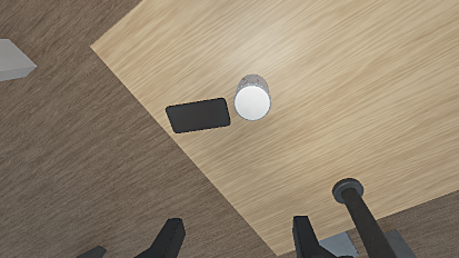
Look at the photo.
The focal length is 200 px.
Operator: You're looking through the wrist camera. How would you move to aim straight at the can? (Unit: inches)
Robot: Lining the jaws up with the can requires a translation of 0.1 in to the right and 0.4 in up.
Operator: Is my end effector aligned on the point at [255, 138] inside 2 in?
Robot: no
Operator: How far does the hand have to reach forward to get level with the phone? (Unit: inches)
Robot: Counting only the direction the gripper points, the phone is ahead of the jaw tips by 15.4 in.
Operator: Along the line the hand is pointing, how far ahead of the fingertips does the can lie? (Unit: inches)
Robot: Looking down the gripper's axis, the fingertips are behind the can by 11.4 in.
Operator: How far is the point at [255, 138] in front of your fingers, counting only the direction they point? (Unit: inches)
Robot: The forward offset of the point at [255, 138] from the gripper's fingertips along the gripper's pointing direction is 15.9 in.
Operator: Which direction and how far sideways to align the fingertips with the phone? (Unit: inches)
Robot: The horizontal offset in the image from the tool tip to the phone is 5.4 in to the left.
